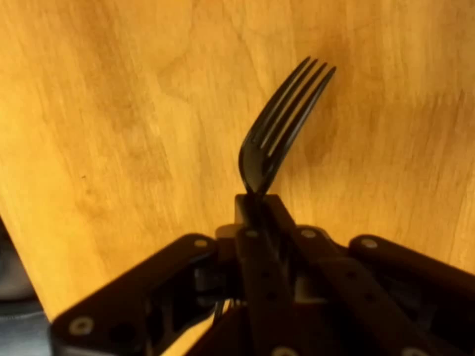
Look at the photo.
Figure out the length of the dark fork seen at x=255, y=165. Answer in mm. Digits only. Answer: 66
How far back from the lens is the dark fork seen at x=255, y=165? Answer in mm. Digits only. Answer: 163
